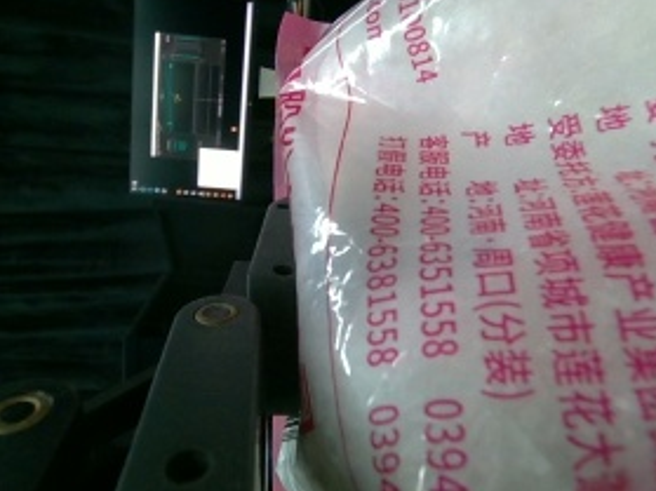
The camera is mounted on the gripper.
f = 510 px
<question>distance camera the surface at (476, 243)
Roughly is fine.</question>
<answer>The camera is 8 centimeters from the surface at (476, 243).</answer>
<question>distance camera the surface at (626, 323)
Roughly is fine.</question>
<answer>The camera is 7 centimeters from the surface at (626, 323).</answer>
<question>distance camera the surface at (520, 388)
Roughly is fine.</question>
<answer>The camera is 6 centimeters from the surface at (520, 388).</answer>
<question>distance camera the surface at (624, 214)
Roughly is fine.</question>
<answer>The camera is 8 centimeters from the surface at (624, 214).</answer>
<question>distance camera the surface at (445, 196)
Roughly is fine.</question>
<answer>The camera is 9 centimeters from the surface at (445, 196).</answer>
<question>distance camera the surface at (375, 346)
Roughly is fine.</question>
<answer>The camera is 7 centimeters from the surface at (375, 346).</answer>
